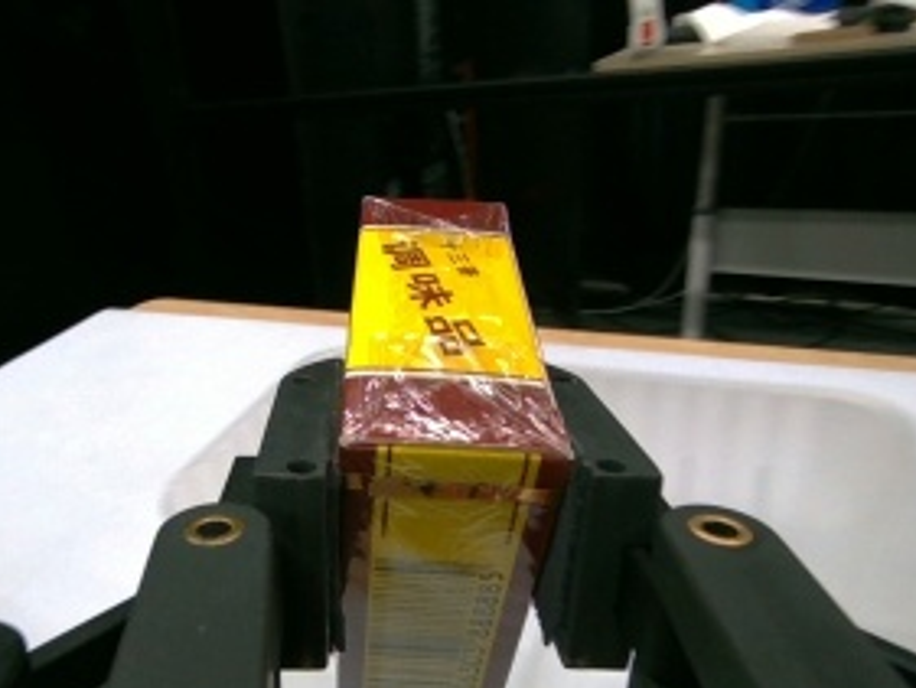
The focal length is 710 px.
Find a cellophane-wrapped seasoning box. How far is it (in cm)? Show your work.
Pixel: (454, 432)
Edges: (347, 490), (562, 490)
Size in the image = 562 - 347 = 215 px
True size ~ 2.4 cm
Distance from the camera = focal length * true size / size in the image = 710 * 2.4 / 215 = 7.9 cm
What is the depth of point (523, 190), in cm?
183.5
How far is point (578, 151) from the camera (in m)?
1.567
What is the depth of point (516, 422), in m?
0.080
